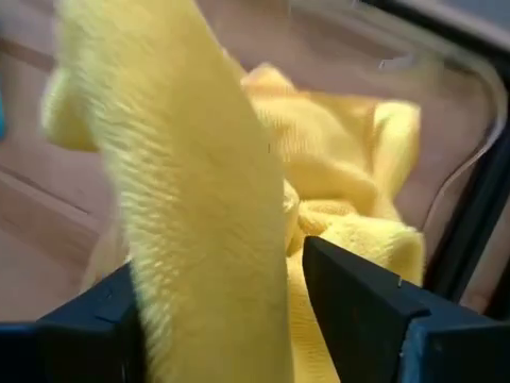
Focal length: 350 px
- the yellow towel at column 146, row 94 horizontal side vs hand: left
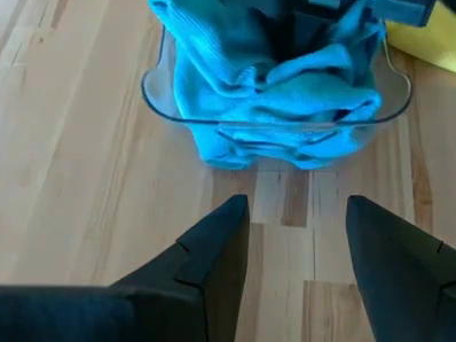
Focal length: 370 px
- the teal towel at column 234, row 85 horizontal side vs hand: left
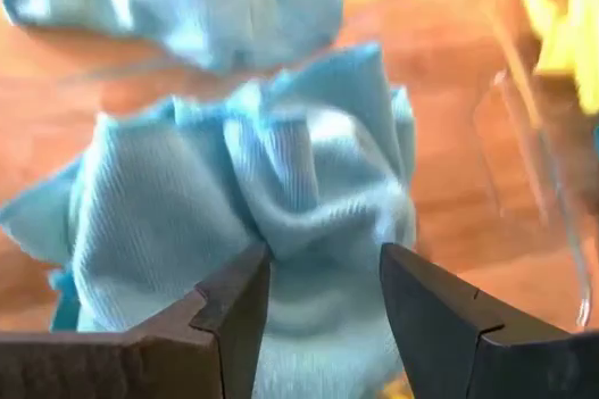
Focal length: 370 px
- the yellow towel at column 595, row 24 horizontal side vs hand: right
